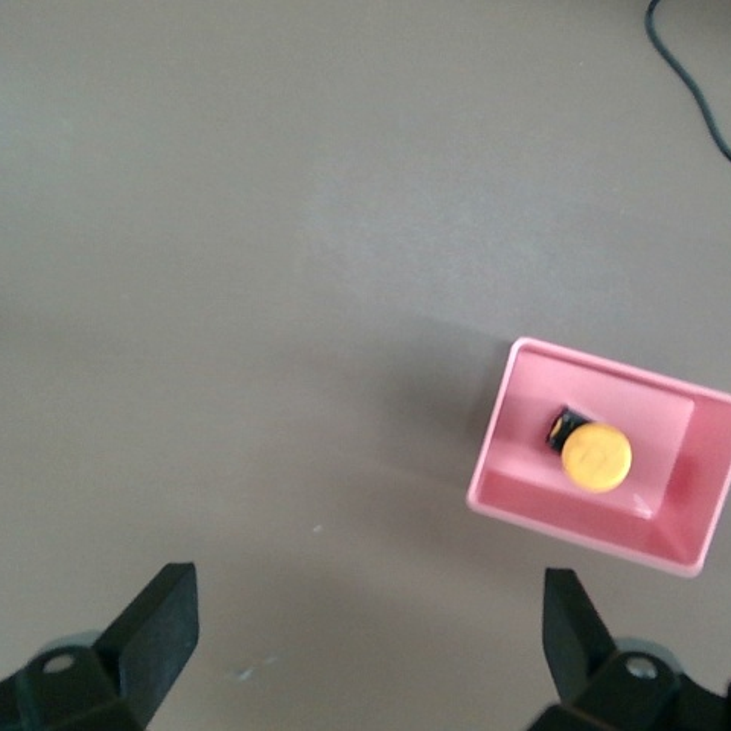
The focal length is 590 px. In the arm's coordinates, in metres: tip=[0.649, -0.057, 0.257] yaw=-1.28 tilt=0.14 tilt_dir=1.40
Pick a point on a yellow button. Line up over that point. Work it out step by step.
Yellow button: at (596, 456)
Where the gripper would land: (441, 430)
Offset right in the picture ≈ 0.093 m
Offset up in the picture ≈ -0.001 m
Picture right, in the arm's axes = (cos(yaw), sin(yaw)) = (cos(-1.28), sin(-1.28)) = (0.287, -0.958)
Picture up, in the arm's axes = (-sin(yaw), cos(yaw)) = (0.958, 0.287)
Move = offset right · picture right + offset up · picture up = 0.093 · (0.287, -0.958) + (-0.001) · (0.958, 0.287) = (0.026, -0.089) m
Target = tip + move = (0.649, -0.057) + (0.026, -0.089) = (0.675, -0.146) m
Distance to move = √(0.026² + (-0.089)²) = 0.093 m
Already lined up (within 0.02 m)? 0.093 ≥ 0.02, so no
